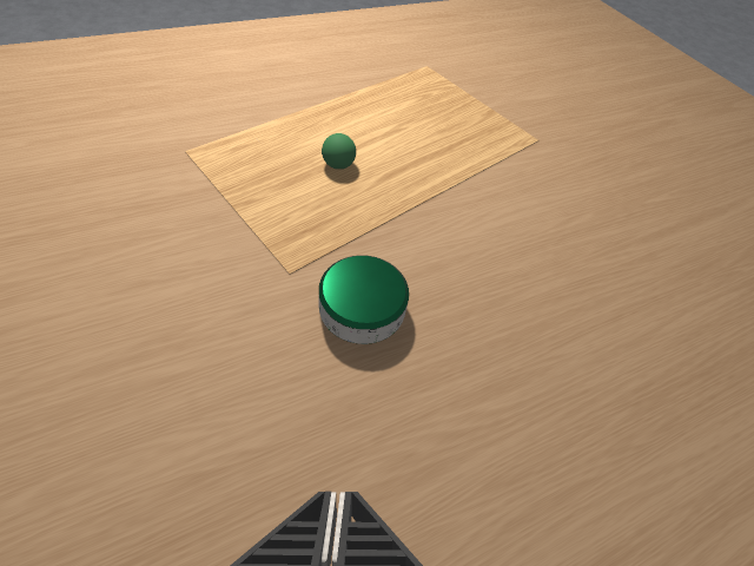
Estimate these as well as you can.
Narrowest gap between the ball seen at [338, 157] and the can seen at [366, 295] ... 0.153 m
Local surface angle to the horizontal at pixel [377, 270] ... 0 degrees
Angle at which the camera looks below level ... 53 degrees
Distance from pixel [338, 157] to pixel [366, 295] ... 0.206 m
